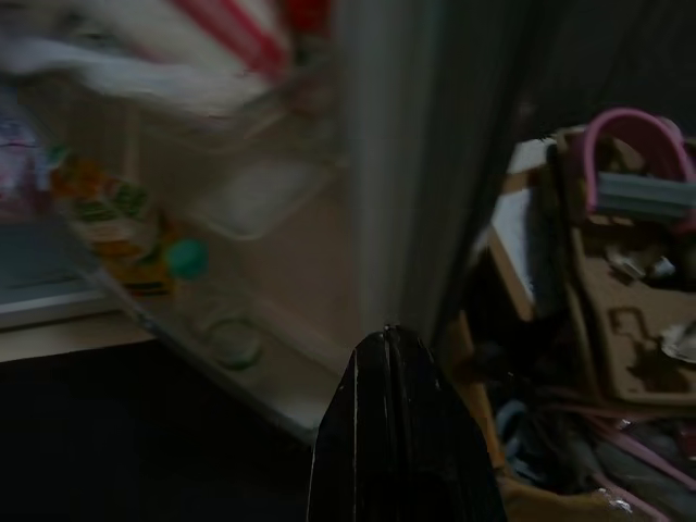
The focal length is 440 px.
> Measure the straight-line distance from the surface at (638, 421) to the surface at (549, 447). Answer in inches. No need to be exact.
About 4 inches apart.
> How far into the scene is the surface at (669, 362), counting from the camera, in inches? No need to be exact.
17 inches.
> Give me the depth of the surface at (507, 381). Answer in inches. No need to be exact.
That's 20 inches.
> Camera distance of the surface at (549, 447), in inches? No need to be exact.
Around 20 inches.
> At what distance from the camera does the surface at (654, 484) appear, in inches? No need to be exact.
17 inches from the camera.
